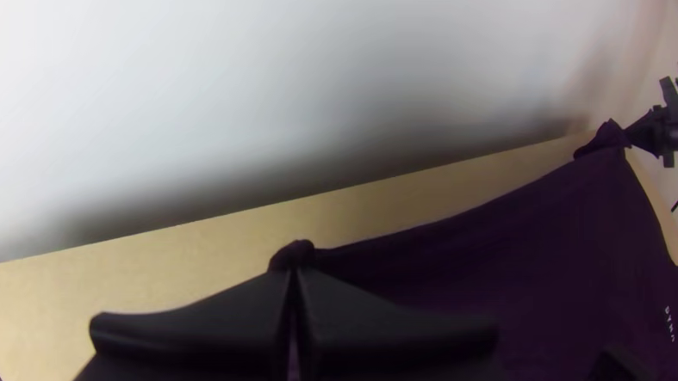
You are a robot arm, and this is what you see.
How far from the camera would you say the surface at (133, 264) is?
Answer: 6.8 inches
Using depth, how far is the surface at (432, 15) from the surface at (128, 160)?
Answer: 14.2 inches
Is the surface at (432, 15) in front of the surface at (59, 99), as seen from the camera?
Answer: no
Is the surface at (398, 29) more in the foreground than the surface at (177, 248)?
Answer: no
